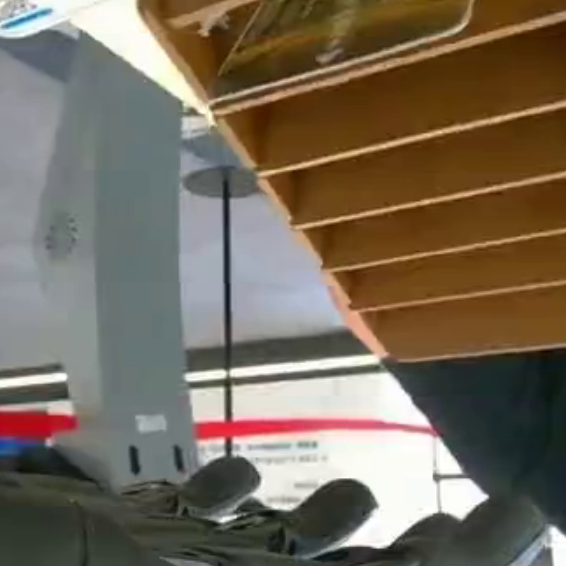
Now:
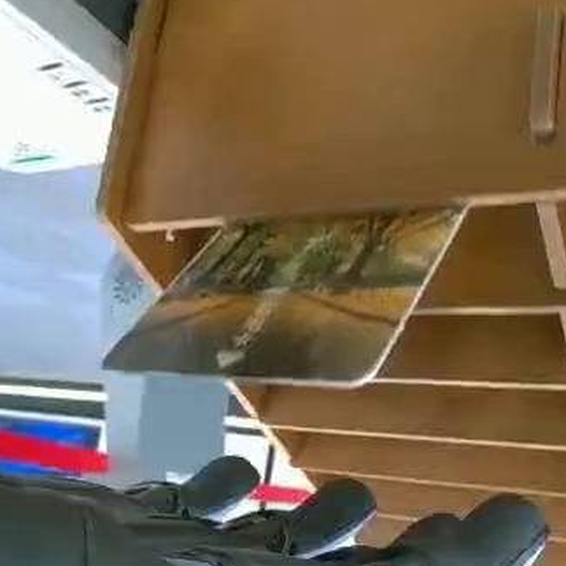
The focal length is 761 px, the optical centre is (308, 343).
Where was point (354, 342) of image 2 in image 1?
[436, 14]
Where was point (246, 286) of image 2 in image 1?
[313, 19]
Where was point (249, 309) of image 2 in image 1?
[327, 28]
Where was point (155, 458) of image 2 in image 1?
[123, 404]
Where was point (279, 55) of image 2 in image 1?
out of view
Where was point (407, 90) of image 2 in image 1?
out of view
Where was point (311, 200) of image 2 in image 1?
out of view
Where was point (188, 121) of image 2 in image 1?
out of view
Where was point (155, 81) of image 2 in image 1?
out of view
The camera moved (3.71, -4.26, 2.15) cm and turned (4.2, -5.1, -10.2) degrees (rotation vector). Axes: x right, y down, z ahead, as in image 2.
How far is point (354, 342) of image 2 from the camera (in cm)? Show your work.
Match in image 1: (436, 14)
Lens distortion: small
With the camera's turn undone = (436, 14) rotated by (-4.2, 5.1, 10.2) degrees = (554, 105)
Parallax in y = 105 - 342 = -237 px
Pixels from centre = 105 - 343 = -238 px
Depth = (focal length · move down - pixels from centre · move ahead) / parallax = (761 · (-4.26) - (-238) · 2.15) / (-237) = (-3241.86 - (-511.7)) / (-237) = -2730.16 / (-237) = 11.5 cm
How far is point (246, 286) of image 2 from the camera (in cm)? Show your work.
Match in image 1: (313, 19)
Lens distortion: small
With the camera's turn undone = (313, 19) rotated by (-4.2, 5.1, 10.2) degrees = (431, 92)
Parallax in y = 92 - 286 = -194 px
Pixels from centre = 92 - 343 = -251 px
Depth = (focal length · move down - pixels from centre · move ahead) / parallax = (761 · (-4.26) - (-251) · 2.15) / (-194) = (-3241.86 - (-539.65)) / (-194) = -2702.21 / (-194) = 13.9 cm
